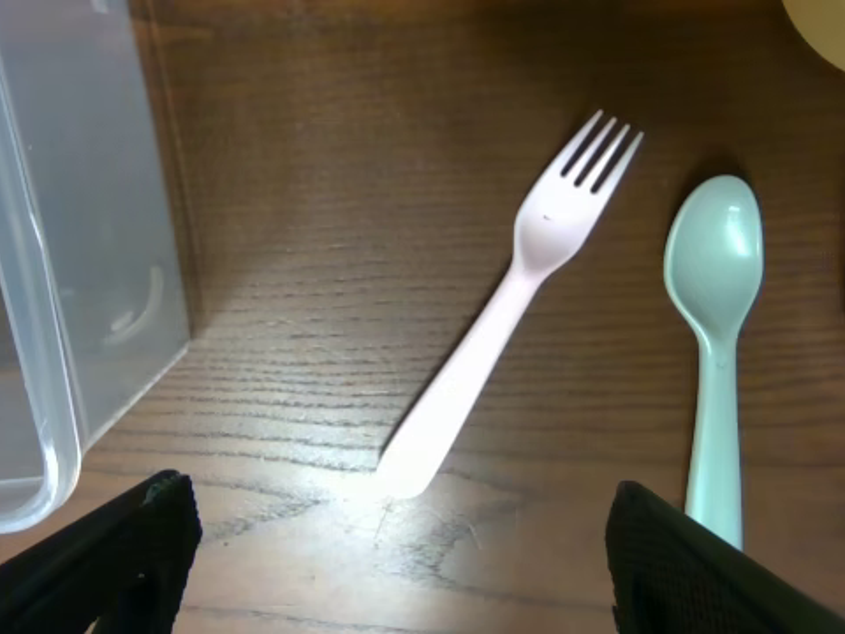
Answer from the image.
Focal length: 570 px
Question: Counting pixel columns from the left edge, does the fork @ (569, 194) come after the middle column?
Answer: yes

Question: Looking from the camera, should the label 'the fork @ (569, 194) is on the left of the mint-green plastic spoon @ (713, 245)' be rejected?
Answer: no

